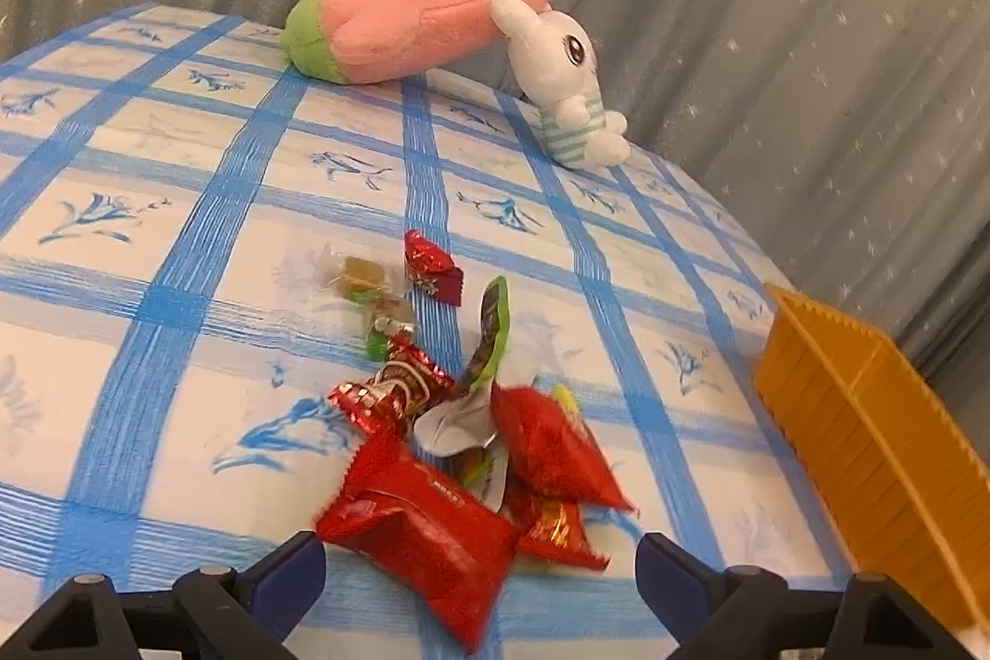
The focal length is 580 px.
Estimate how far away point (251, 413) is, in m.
0.195
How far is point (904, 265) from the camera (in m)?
0.952
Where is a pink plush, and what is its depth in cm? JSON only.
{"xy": [392, 19], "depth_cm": 38.7}
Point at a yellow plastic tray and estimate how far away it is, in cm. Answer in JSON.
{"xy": [918, 512], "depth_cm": 23.2}
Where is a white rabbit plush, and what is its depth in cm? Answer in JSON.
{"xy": [552, 57], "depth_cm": 42.6}
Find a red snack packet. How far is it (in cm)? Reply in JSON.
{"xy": [397, 509], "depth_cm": 16.0}
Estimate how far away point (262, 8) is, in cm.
56.5
